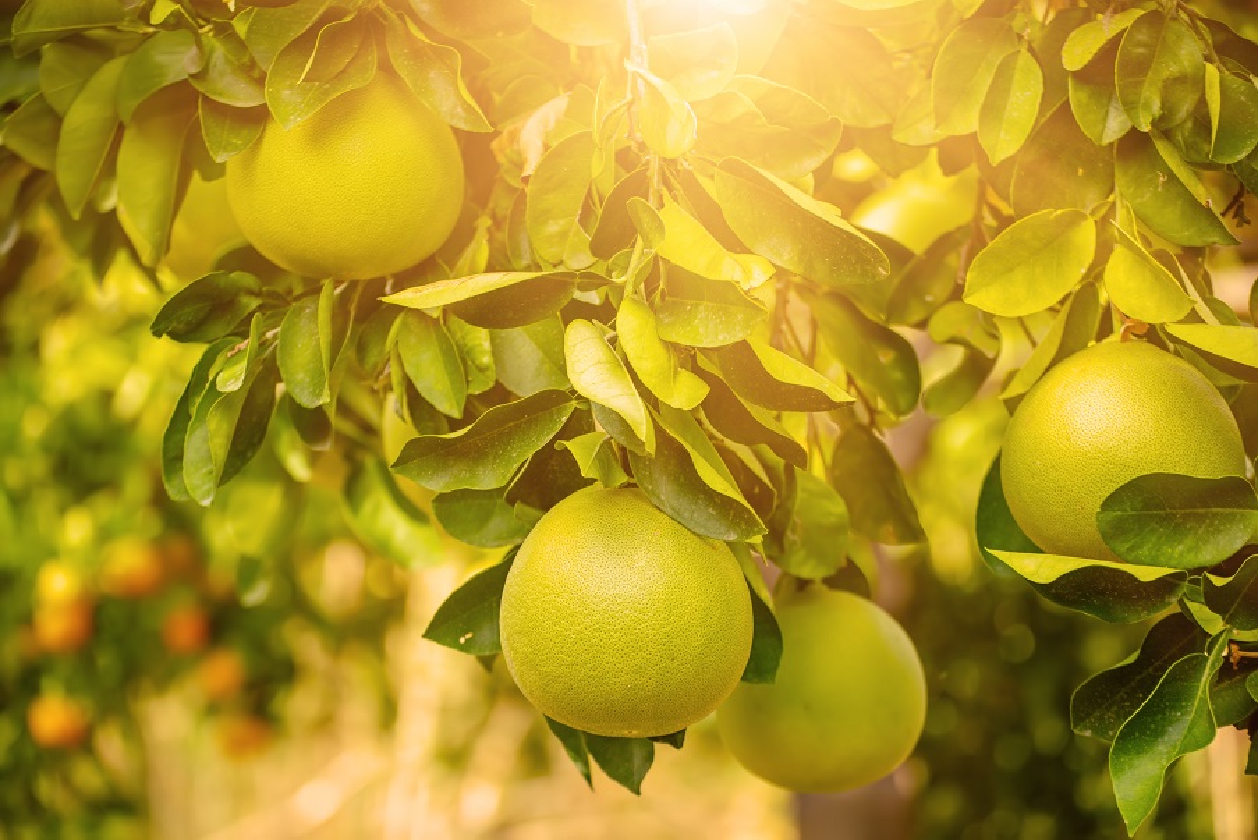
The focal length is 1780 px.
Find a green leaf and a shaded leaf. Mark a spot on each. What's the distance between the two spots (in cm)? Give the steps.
Green leaf: at (1099, 584), depth ≈ 90.4 cm
Shaded leaf: at (472, 613), depth ≈ 103.5 cm
Difference across the image ≈ 33.1 cm
Depth difference = 103.5 - 90.4 = 13.1 cm
Total distance = √(difference across the image² + depth difference²) = √(33.1² + 13.1²) = 35.6 cm
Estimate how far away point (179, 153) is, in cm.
109.8
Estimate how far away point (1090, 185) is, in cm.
101.2
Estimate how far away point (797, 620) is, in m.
1.188
